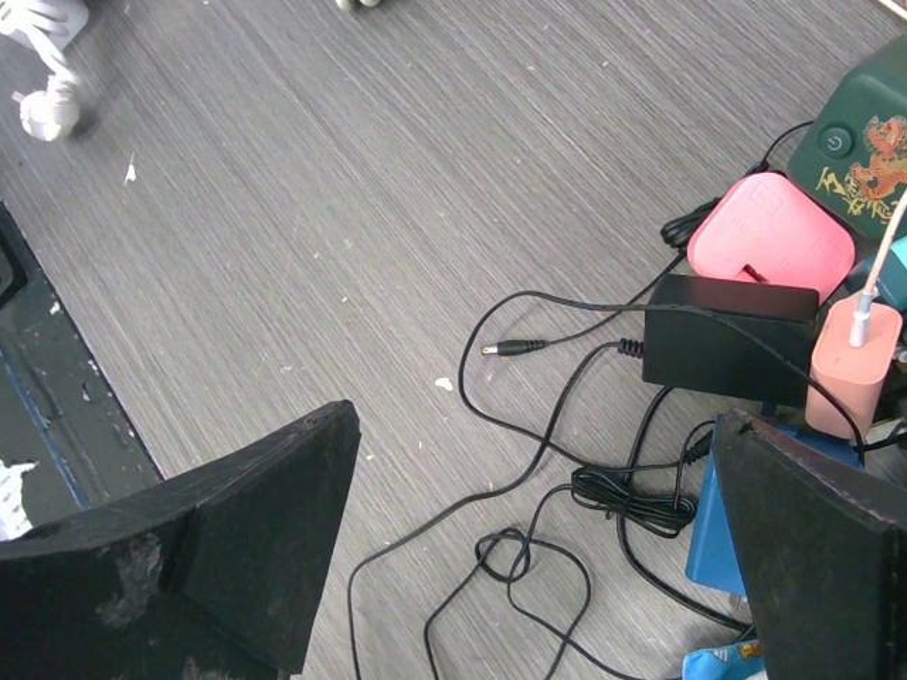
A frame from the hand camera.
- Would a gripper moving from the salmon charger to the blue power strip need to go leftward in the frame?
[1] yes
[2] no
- 1
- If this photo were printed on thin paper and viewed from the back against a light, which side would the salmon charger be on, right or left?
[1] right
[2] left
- 2
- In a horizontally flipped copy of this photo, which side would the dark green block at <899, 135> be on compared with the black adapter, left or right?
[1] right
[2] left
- 2
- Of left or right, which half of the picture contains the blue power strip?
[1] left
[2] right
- 2
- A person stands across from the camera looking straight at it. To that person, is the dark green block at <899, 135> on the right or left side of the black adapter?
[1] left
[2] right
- 1
